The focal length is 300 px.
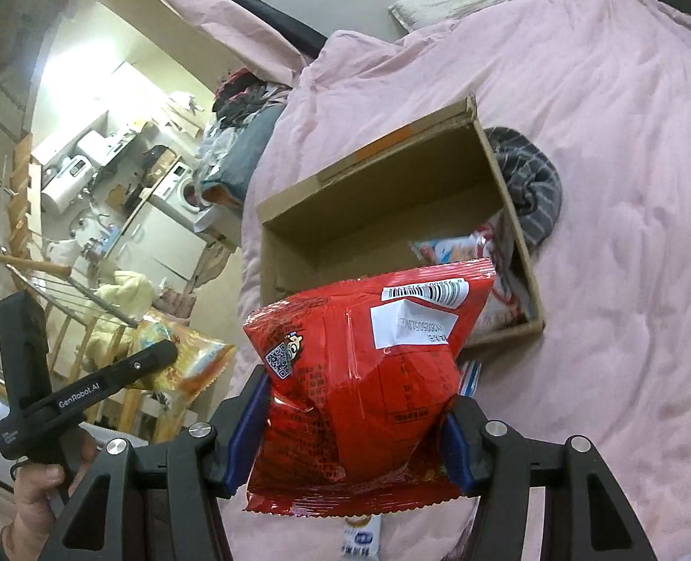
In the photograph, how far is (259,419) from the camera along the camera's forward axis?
8.9cm

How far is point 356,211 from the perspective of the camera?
364 millimetres

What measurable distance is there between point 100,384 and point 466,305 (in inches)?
8.28

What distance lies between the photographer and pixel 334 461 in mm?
89

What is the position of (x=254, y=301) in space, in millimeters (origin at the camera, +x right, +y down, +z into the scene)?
(-171, 39, 556)

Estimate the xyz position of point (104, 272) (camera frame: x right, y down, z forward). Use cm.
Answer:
(-201.1, -9.1, 195.7)

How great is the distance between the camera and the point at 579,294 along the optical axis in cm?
22.4

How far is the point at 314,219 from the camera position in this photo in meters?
0.376

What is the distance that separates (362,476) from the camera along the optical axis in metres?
0.089

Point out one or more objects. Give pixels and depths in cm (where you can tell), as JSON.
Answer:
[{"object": "red snack bag", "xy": [365, 374], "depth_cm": 8.6}, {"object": "yellow bag", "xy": [187, 355], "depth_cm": 21.4}, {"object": "cardboard box", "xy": [523, 241]}, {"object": "white stick packet", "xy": [360, 542], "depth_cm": 19.7}]

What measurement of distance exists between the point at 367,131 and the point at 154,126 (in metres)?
2.925

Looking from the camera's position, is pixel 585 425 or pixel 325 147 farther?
pixel 325 147

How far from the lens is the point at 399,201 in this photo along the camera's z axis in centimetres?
34.8

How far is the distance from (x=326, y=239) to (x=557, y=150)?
35.2 cm

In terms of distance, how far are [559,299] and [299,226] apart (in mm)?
315

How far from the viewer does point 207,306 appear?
2.059 m

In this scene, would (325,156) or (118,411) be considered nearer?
(325,156)

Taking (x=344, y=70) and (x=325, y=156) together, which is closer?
(x=325, y=156)
